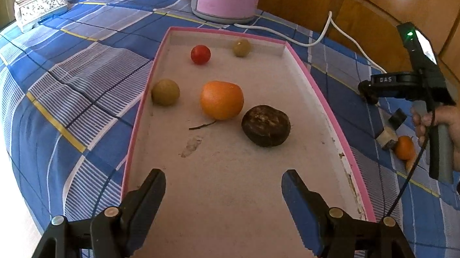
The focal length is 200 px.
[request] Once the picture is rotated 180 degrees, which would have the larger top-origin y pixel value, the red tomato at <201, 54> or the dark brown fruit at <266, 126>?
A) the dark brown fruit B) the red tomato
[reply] B) the red tomato
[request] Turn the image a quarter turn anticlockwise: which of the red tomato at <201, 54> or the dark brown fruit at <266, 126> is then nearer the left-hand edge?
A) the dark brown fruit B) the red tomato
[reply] B) the red tomato
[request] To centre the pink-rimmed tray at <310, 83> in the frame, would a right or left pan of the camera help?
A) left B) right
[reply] B) right
